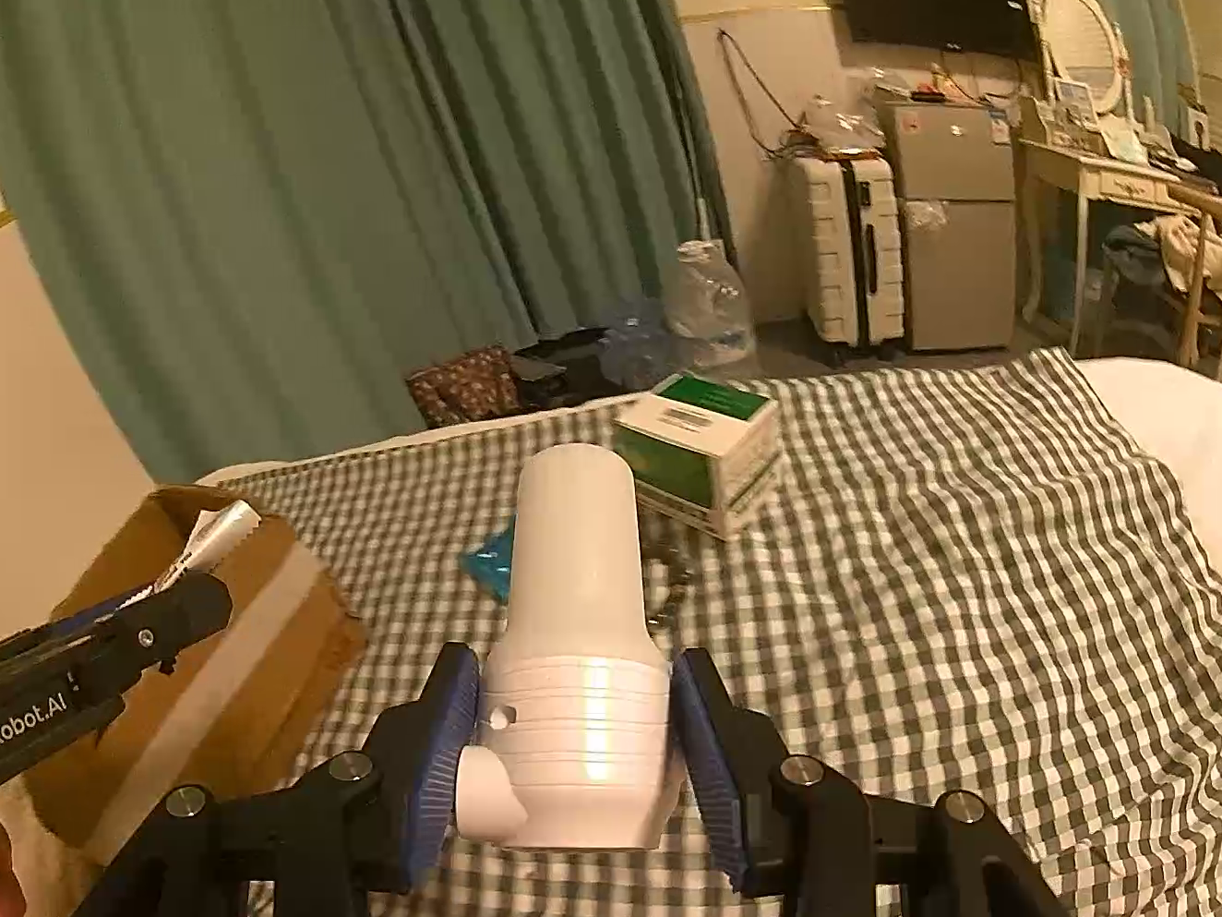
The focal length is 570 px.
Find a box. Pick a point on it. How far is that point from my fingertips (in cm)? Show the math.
Where the fingertips would meet: at (580, 669), depth ~ 12.9 cm
Box: at (701, 445), depth ~ 35.1 cm
Ahead = object depth - fingertip depth = 35.1 - 12.9 = 22.2 cm
Right of the fingertips ~ 7.8 cm
Down from the fingertips ~ -7.9 cm
Total distance = sqrt(ahead**2 + right**2 + down**2) = sqrt(22.2**2 + 7.8**2 + (-7.9)**2) = 24.8 cm
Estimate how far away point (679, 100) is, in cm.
149.9
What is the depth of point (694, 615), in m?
0.349
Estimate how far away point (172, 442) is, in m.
0.841
